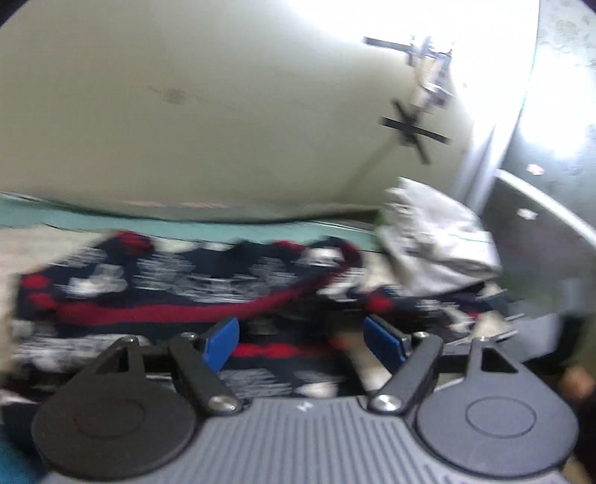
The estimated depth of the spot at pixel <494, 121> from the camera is 58.3 centimeters.
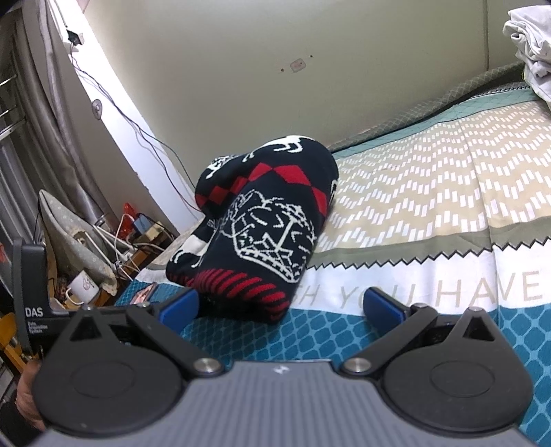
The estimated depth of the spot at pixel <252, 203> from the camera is 22.2 centimeters.
